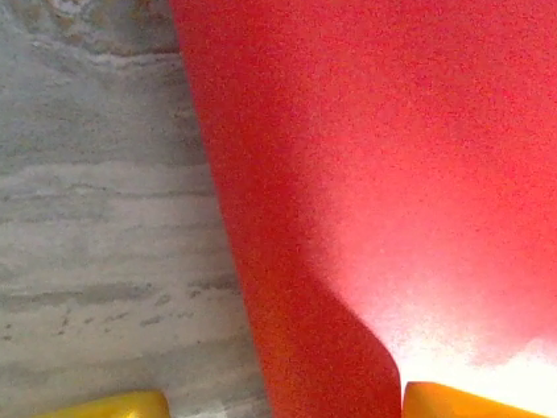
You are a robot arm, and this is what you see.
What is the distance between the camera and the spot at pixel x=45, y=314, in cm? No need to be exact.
8 centimeters
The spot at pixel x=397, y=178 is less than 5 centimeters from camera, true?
no
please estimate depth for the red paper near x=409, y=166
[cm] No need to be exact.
9 centimeters
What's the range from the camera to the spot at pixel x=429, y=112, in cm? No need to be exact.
9 centimeters
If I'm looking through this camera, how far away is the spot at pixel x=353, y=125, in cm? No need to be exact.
8 centimeters
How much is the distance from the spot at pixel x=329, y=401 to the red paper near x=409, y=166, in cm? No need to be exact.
5 centimeters
